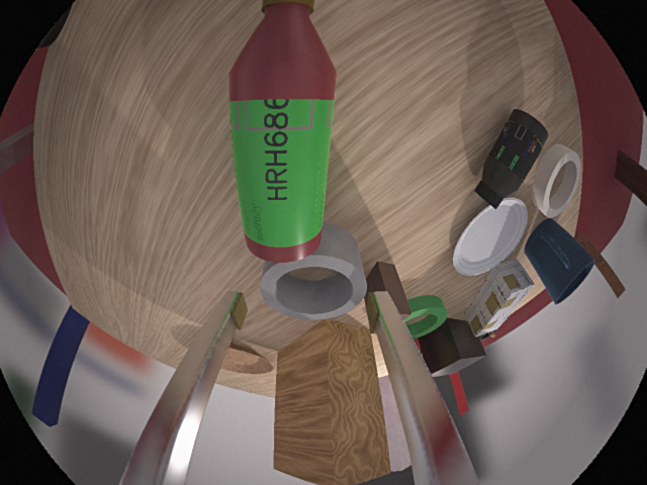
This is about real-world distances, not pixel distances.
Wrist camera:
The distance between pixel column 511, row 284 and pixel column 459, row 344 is 15.7 centimeters.
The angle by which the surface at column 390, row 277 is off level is 90°.
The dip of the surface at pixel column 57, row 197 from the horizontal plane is 0°.
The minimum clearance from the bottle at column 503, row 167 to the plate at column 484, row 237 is 1.2 centimeters.
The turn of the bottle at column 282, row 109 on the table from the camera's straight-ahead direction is 7°.
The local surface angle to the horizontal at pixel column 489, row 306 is 90°.
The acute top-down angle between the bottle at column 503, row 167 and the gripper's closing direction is 69°.
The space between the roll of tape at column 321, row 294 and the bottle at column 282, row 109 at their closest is 0.5 centimeters.
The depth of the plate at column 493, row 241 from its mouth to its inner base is 0.9 centimeters.
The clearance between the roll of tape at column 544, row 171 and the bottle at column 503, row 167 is 6.0 centimeters.
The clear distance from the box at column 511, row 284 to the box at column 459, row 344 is 2.3 centimeters.
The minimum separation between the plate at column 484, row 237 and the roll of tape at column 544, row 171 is 2.2 centimeters.
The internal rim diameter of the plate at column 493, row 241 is 12.5 centimeters.
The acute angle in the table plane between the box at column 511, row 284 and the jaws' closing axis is 82°.
